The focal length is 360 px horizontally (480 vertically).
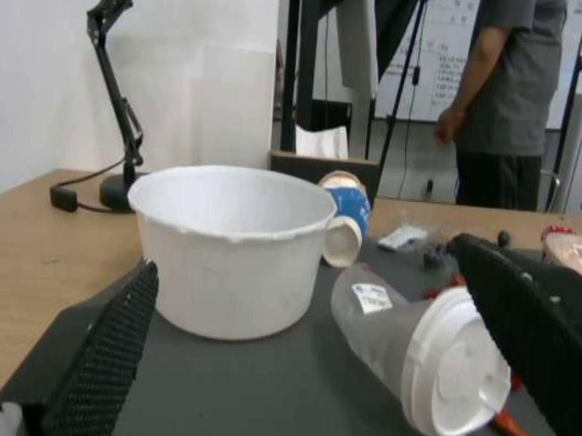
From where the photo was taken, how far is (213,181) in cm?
47.9

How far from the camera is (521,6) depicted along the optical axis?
114.7 cm

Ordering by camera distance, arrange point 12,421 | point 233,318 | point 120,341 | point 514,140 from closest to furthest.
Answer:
point 12,421, point 120,341, point 233,318, point 514,140

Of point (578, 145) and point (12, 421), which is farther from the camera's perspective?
point (578, 145)

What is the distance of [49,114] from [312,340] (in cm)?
74.4

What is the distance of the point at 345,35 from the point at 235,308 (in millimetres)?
1345

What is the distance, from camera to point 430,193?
3.093 meters

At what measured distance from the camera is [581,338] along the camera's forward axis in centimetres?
6.9

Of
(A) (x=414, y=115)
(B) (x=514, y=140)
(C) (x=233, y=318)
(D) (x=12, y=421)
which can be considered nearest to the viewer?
(D) (x=12, y=421)

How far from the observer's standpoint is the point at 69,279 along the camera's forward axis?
391 millimetres

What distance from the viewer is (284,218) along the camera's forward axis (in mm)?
467

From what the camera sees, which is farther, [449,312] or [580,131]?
[580,131]

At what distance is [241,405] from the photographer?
0.860ft

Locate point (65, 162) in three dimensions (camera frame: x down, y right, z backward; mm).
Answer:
(-96, -514, -791)

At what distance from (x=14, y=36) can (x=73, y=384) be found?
90.3 cm

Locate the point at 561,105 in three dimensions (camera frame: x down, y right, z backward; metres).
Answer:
(-0.635, 2.039, -2.773)

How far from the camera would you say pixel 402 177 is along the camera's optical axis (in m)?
3.041

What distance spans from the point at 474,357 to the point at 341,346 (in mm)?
127

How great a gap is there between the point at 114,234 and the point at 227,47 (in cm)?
40.6

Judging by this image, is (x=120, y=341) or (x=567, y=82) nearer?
(x=120, y=341)

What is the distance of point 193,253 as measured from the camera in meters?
0.291

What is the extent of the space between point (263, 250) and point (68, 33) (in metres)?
0.701

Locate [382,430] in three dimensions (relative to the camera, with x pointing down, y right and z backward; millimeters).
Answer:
(116, 66, -259)
